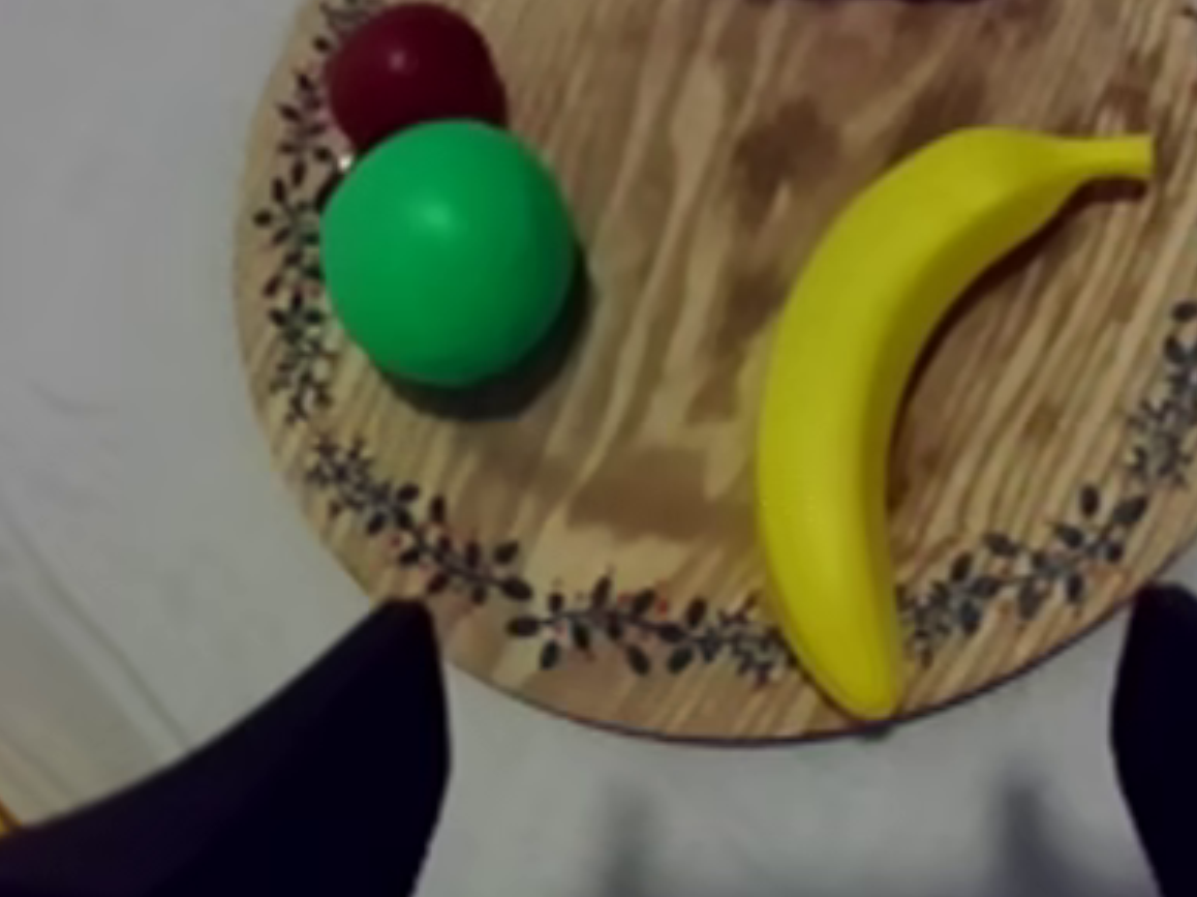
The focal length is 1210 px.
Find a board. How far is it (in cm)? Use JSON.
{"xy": [686, 200], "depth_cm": 35.0}
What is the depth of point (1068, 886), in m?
0.276
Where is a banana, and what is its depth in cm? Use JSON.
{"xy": [879, 401], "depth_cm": 29.3}
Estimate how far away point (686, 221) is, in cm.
34.8
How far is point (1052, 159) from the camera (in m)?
0.297
